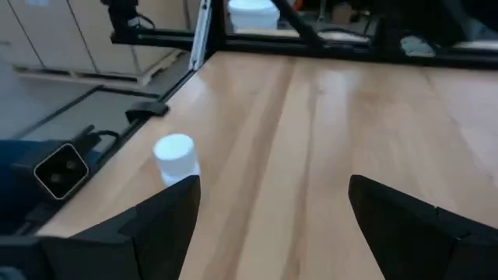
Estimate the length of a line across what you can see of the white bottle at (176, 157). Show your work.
True span ≈ 3.2 cm
Edges: (158, 164), (194, 151)
Span in the image = √((194 - 158)² + (164 - 151)²) = 38 px
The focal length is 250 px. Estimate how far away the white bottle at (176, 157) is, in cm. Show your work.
Depth = focal length · true span / span in the image = 250 · 3.2 / 38 = 21.1 cm
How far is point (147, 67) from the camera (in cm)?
216.2
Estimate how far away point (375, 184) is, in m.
0.092
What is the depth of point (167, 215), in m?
0.074
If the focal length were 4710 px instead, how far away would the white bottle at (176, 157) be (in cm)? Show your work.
Depth = focal length · true span / span in the image = 4710 · 3.2 / 38 = 396.6 cm
